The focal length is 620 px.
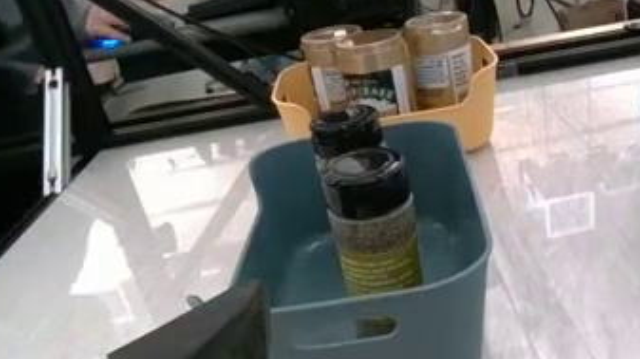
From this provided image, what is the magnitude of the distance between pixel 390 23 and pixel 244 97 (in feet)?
0.927

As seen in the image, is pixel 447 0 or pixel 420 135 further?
pixel 447 0

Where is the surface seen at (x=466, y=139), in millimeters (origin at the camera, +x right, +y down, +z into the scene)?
(136, -37, 557)

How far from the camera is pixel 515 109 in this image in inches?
25.07

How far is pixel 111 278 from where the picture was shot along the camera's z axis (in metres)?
0.493

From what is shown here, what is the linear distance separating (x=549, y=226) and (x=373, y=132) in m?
0.144

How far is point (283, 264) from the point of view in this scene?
1.430 ft

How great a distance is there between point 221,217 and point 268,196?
0.109 meters

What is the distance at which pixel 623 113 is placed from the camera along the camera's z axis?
1.857 feet

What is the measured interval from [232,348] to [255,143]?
628 millimetres

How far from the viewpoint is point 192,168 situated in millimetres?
676

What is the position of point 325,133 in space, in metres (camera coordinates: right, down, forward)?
(0.005, -0.028, 0.385)

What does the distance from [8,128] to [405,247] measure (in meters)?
0.743

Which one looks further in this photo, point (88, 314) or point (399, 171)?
point (88, 314)

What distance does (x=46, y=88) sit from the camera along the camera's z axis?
741 mm

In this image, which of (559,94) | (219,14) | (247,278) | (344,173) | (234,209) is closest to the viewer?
(344,173)

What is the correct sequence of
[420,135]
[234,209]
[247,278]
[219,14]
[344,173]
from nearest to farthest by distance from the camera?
[344,173] → [247,278] → [420,135] → [234,209] → [219,14]

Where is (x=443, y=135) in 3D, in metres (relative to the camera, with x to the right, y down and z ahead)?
(0.086, -0.030, 0.422)

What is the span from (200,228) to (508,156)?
27.4 centimetres

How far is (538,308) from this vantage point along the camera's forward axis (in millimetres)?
342

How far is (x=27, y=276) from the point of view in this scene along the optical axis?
20.68 inches

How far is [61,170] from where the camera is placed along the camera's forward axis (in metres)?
0.708

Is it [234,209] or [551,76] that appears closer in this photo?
[234,209]
